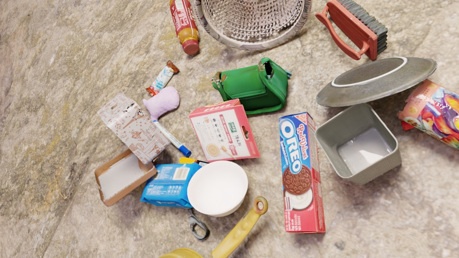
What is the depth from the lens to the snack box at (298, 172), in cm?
57.9
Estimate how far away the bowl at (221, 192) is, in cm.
64.2
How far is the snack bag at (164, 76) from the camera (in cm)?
87.3
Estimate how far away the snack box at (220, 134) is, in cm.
66.1
